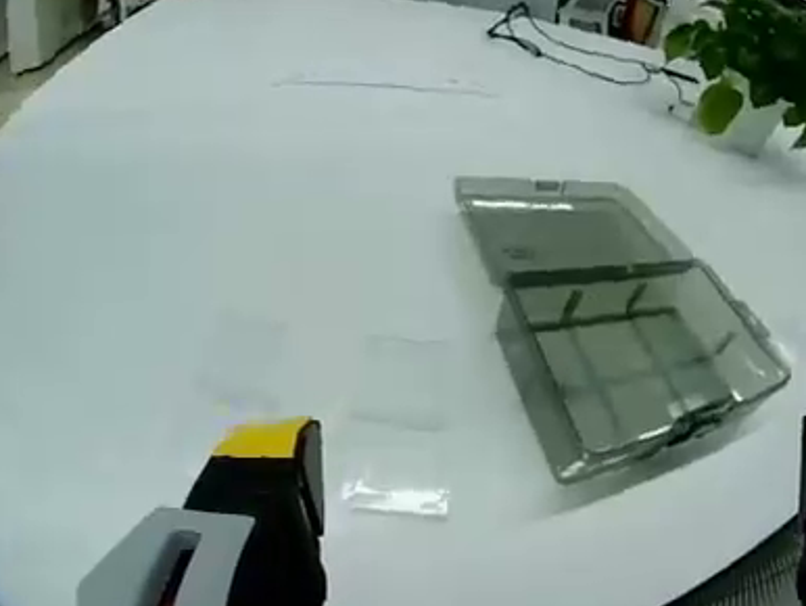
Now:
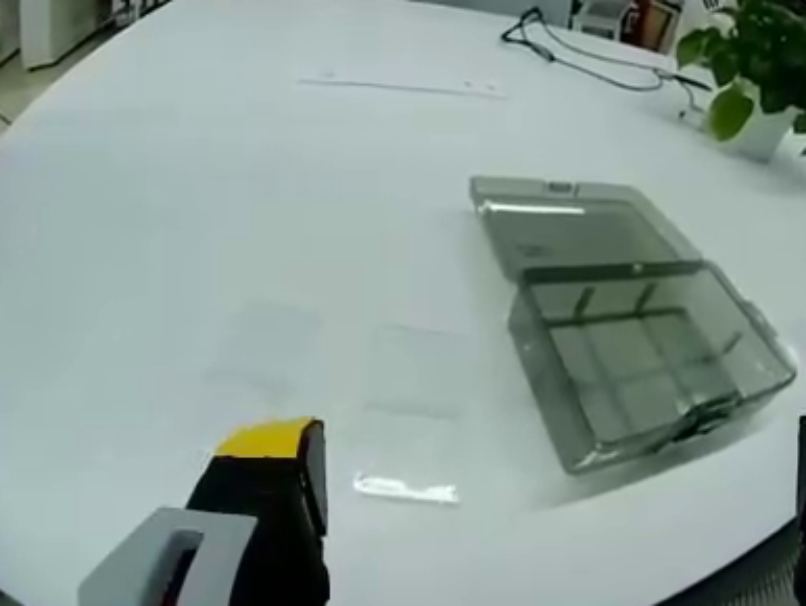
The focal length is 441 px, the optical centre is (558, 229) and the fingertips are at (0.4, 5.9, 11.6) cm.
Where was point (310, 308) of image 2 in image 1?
[294, 315]
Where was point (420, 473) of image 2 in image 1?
[409, 484]
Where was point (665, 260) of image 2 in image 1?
[655, 260]
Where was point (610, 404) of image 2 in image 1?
[600, 408]
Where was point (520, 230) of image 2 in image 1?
[507, 232]
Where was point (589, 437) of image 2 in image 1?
[577, 445]
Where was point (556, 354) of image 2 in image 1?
[543, 360]
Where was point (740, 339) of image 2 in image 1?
[732, 340]
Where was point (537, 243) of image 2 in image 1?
[524, 245]
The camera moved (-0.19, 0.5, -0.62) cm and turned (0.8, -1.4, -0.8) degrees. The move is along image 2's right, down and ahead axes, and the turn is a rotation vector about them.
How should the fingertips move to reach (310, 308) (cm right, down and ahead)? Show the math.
Match in image 1: (294, 315)
Lens distortion: too large to triangulate
Depth: about 23.2 cm
Right of the camera: about -14.9 cm
Down from the camera: about 4.7 cm
From the fingertips = (right, down, depth) - fingertips = (-14.9, 4.7, 23.2) - (0.4, 5.9, 11.6) = (-15.3, -1.2, 11.6) cm
Between the fingers? no
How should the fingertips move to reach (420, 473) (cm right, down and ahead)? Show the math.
Match in image 1: (409, 484)
Lens distortion: too large to triangulate
Depth: about 18.2 cm
Right of the camera: about -6.6 cm
Down from the camera: about 11.8 cm
From the fingertips = (right, down, depth) - fingertips = (-6.6, 11.8, 18.2) - (0.4, 5.9, 11.6) = (-7.0, 5.9, 6.6) cm
Between the fingers? no
